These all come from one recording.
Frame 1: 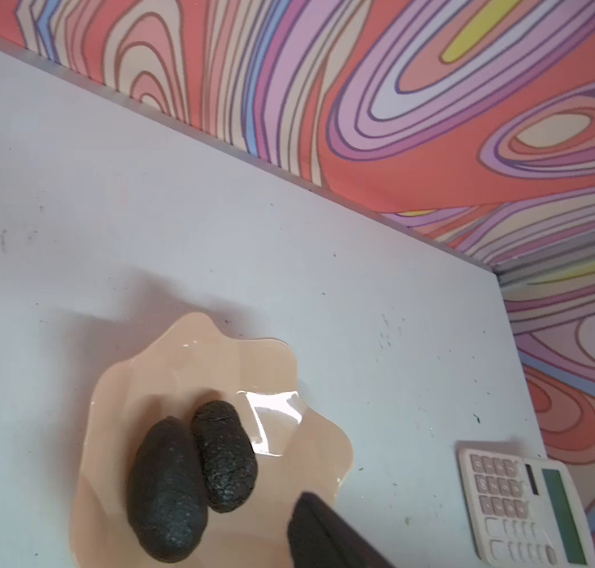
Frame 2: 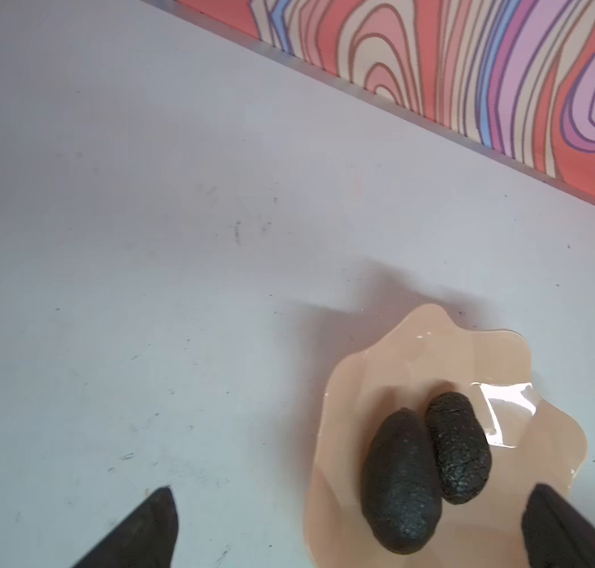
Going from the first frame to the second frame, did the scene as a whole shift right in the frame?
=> yes
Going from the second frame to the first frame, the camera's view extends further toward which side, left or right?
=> right
